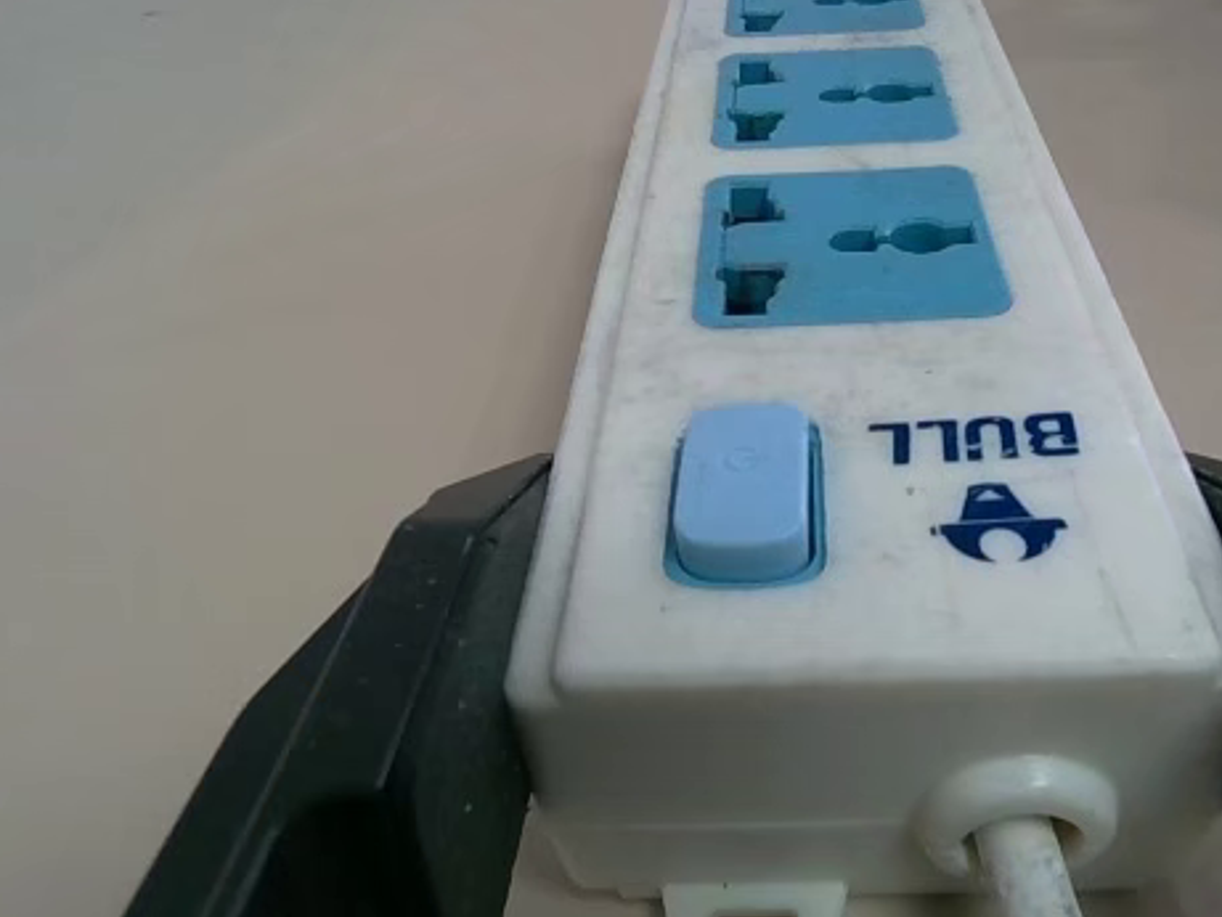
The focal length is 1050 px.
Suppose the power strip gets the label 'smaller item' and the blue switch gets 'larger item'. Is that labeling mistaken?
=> yes
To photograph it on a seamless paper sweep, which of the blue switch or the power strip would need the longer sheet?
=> the power strip
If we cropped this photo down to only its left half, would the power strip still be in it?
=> no
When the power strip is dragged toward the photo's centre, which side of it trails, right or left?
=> right
